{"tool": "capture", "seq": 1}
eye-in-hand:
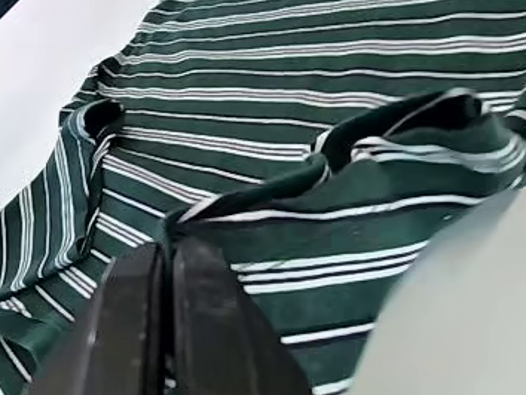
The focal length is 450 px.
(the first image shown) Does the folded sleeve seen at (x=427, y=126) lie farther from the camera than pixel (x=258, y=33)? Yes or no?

No

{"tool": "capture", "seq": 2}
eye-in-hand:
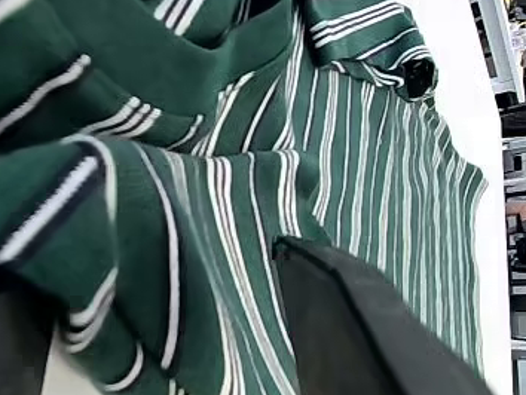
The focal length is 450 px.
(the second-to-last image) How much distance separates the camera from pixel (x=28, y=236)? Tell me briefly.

Maybe 270mm.

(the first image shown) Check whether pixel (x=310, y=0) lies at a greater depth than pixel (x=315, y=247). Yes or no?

Yes

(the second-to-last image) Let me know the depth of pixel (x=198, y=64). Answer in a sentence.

It's about 319mm away.

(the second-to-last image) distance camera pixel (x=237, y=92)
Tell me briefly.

Close to 280mm.

